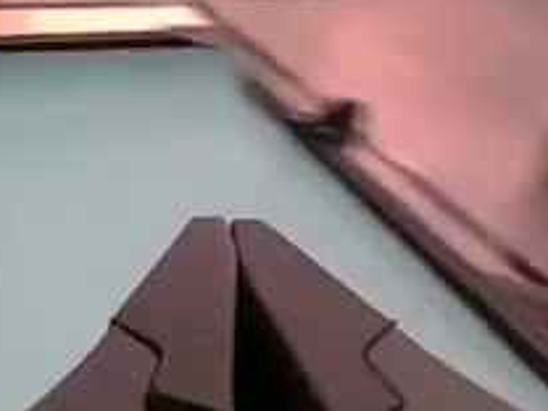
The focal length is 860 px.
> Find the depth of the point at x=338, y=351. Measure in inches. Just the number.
2.9
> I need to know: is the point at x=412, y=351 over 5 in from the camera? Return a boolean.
false
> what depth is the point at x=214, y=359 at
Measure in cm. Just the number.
7.1
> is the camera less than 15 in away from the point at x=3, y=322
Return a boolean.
false
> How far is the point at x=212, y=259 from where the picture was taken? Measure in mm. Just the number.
93
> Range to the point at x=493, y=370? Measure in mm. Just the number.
595
